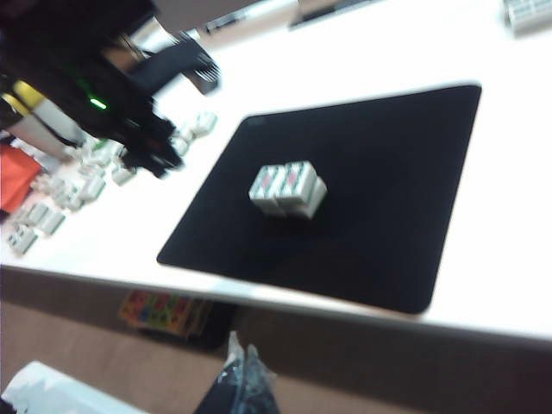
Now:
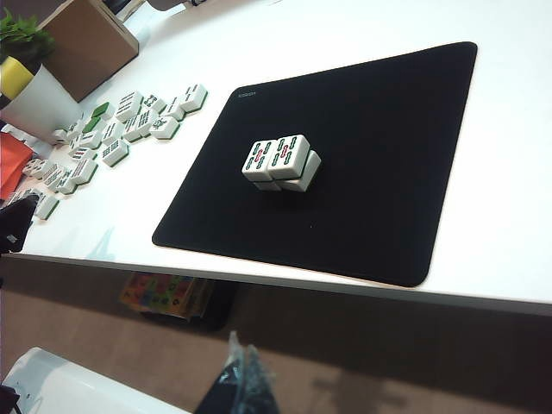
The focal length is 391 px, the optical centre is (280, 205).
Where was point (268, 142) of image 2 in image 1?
[275, 168]
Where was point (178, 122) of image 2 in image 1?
[187, 144]
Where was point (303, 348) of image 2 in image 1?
[301, 371]
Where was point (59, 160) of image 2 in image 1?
[67, 176]
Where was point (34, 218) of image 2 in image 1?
[39, 232]
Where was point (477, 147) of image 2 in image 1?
[478, 184]
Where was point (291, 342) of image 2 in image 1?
[289, 365]
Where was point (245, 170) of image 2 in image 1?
[252, 195]
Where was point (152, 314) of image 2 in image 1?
[150, 331]
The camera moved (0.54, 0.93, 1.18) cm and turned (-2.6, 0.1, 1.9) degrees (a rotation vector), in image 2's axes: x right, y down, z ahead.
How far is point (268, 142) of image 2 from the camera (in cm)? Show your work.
In image 1: (275, 168)
Lens distortion: small
With the camera's turn undone = (275, 168) rotated by (2.6, -0.1, -1.9) degrees = (273, 150)
Disparity in y = 150 - 142 = 8 px, too small to triangulate
Estimated depth ~ 44.0 cm
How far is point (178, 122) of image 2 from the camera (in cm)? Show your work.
In image 1: (187, 144)
Lens distortion: small
With the camera's turn undone = (187, 144) rotated by (2.6, -0.1, -1.9) degrees = (183, 129)
Disparity in y = 129 - 122 = 7 px, too small to triangulate
Estimated depth ~ 68.5 cm
